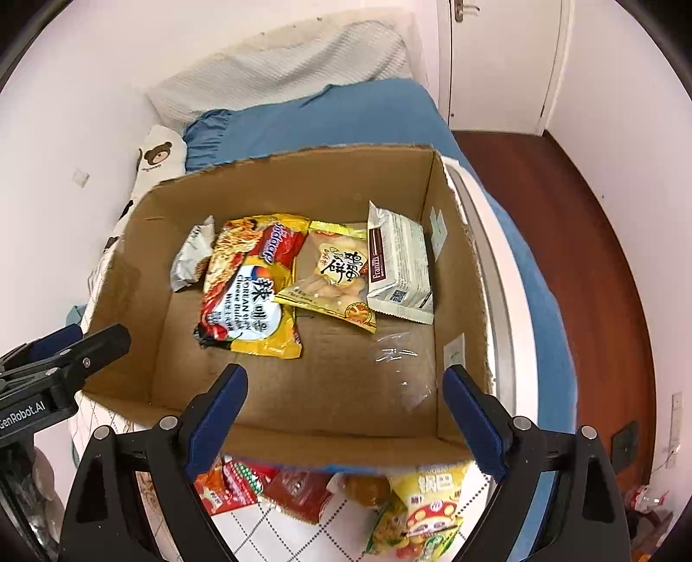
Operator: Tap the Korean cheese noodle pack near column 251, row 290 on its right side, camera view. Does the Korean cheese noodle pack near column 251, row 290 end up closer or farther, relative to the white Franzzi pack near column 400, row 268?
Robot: Farther
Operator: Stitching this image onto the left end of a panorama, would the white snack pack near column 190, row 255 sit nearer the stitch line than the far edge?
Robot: No
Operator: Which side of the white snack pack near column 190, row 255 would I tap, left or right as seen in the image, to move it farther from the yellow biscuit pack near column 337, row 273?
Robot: Right
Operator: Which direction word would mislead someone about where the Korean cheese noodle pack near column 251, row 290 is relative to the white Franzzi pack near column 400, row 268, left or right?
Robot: Right
